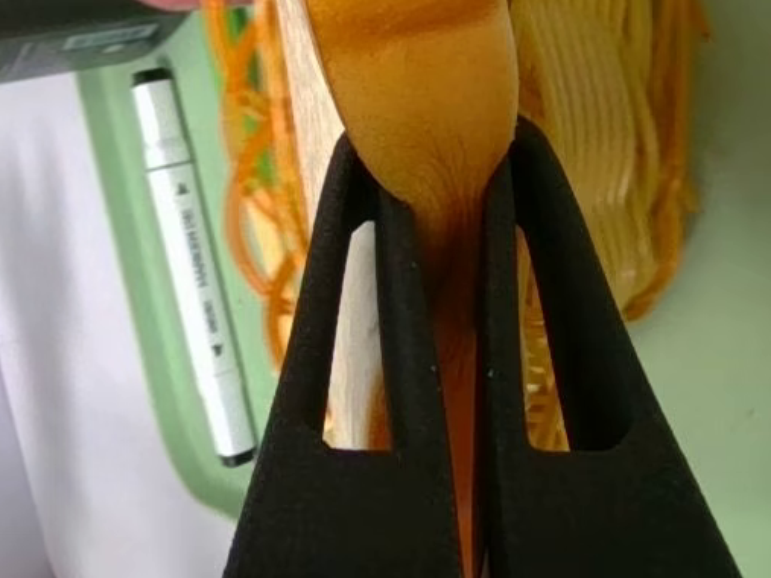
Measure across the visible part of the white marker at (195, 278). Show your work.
True size ≈ 15.0 cm
Endpoints: (147, 72), (239, 464)
Size in pixels = sqrt((239 - 147)^2 + (464 - 72)^2) = 403 px
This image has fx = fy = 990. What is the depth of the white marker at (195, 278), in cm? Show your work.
Distance = focal length * true size / size in pixels = 990 * 15.0 / 403 = 36.8 cm
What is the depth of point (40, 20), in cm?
31.4
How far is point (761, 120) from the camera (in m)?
0.17
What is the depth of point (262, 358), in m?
0.35
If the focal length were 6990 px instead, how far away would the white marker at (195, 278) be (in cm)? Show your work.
Distance = focal length * true size / size in pixels = 6990 * 15.0 / 403 = 260.2 cm
